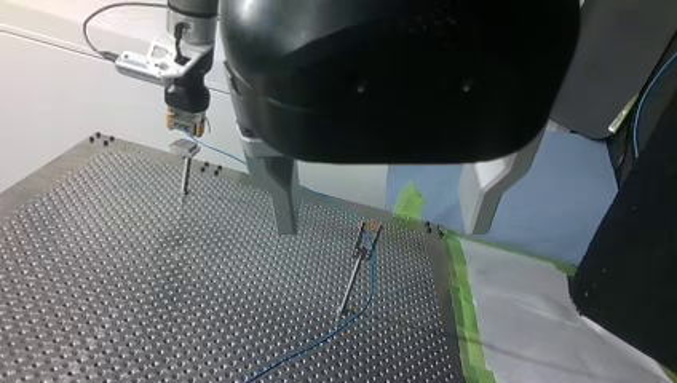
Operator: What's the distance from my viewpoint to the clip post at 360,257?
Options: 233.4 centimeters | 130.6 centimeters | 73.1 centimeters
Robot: 73.1 centimeters
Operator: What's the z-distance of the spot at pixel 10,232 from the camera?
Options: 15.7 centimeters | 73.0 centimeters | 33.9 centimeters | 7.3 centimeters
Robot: 73.0 centimeters
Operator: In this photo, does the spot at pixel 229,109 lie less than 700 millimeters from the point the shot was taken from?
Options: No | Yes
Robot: No
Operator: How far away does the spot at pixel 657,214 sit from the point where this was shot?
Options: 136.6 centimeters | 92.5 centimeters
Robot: 92.5 centimeters
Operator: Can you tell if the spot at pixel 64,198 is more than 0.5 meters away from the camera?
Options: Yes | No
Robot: Yes
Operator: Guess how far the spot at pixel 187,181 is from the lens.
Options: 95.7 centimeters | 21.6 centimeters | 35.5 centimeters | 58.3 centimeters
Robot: 95.7 centimeters
